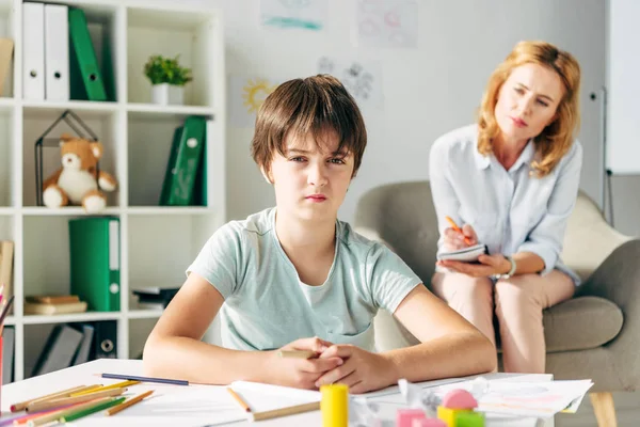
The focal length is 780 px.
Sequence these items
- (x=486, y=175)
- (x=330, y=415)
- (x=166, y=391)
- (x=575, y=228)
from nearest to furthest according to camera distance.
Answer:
(x=330, y=415) → (x=166, y=391) → (x=486, y=175) → (x=575, y=228)

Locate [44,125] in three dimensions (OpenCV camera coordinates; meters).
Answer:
(-0.95, -0.30, 2.69)

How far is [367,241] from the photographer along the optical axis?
1.40 metres

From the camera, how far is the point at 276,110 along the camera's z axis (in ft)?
4.36

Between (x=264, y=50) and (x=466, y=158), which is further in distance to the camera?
(x=264, y=50)

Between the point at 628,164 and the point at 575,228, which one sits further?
the point at 628,164

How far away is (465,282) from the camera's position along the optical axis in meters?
2.02

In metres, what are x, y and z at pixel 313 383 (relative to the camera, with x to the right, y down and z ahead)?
(-0.01, 0.21, 0.96)

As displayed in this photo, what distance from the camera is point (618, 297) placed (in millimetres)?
2217

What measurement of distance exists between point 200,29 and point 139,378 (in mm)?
2019

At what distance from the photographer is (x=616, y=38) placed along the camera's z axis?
3.33 metres

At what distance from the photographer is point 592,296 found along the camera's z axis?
2.29 metres

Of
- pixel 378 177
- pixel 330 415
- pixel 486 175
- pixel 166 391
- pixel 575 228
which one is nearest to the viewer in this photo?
pixel 330 415

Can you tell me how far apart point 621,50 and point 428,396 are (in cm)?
293

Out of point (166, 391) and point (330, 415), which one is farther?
point (166, 391)

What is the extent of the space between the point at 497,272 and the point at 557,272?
0.26 metres

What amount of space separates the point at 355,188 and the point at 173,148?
0.84 metres

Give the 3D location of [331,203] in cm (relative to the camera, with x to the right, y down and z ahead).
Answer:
(2, -2, 128)

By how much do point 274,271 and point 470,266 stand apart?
86 centimetres

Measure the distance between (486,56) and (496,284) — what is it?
166cm

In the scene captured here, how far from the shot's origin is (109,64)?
2691mm

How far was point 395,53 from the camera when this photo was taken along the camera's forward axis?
3.28 meters

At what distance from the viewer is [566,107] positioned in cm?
224
